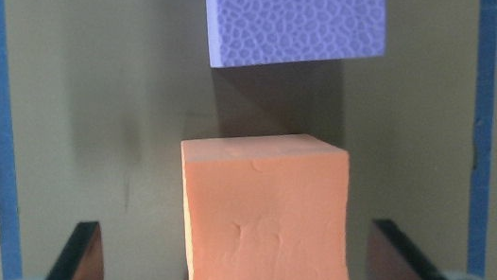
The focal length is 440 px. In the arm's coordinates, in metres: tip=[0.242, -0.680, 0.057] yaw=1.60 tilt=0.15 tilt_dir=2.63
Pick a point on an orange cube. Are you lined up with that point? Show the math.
Orange cube: pixel (266, 224)
Spot straight below the gripper: (234, 230)
Error right in the image ≈ 0.010 m
Error up in the image ≈ 0.005 m
Image right, in the arm's axes = (cos(yaw), sin(yaw)) = (cos(1.60), sin(1.60)) = (-0.029, 1.000)
Image up, in the arm's axes = (-sin(yaw), cos(yaw)) = (-1.000, -0.029)
Move = error right × image right + error up × image up = 0.010 × (-0.029, 1.000) + 0.005 × (-1.000, -0.029) = (-0.005, 0.010) m
Goal = tip + move = (0.242, -0.680) + (-0.005, 0.010) = (0.237, -0.670) m
Distance to move = √((-0.005)² + 0.010²) = 0.011 m
Lined up (within 0.02 m)? 0.011 < 0.02, so yes
